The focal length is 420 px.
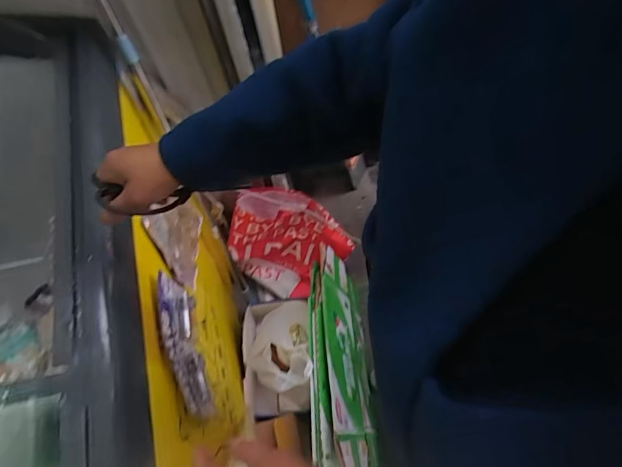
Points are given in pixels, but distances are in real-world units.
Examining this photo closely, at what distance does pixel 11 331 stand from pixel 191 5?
68.1cm

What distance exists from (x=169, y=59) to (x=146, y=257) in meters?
0.421

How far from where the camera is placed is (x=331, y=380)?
0.911 m

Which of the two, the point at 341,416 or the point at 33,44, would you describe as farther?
the point at 341,416

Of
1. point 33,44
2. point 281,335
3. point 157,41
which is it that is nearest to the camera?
point 33,44

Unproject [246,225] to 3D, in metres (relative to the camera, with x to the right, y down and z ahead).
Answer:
(-0.172, -0.020, 1.134)

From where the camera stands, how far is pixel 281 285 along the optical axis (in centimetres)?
130.0

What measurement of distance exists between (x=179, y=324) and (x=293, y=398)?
1.718 feet

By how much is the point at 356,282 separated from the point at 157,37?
2.843 feet

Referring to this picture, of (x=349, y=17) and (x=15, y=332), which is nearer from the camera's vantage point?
(x=15, y=332)

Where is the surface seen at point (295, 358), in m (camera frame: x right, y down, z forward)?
(-0.033, 0.277, 0.934)

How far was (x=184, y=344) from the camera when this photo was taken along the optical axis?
661mm

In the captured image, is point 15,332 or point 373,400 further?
point 373,400

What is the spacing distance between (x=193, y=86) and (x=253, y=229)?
39.7cm

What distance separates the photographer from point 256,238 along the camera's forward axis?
118.7 cm

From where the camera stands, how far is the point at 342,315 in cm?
106.1

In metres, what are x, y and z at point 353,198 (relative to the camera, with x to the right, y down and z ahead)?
(0.155, -0.127, 1.530)

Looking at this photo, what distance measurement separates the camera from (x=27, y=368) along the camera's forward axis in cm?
81.0

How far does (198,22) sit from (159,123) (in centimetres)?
20.8

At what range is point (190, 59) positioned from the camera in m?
0.855

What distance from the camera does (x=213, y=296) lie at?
3.658 feet

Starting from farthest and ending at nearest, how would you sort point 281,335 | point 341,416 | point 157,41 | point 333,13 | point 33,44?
point 333,13, point 281,335, point 341,416, point 157,41, point 33,44

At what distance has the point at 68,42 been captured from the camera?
73.0 cm
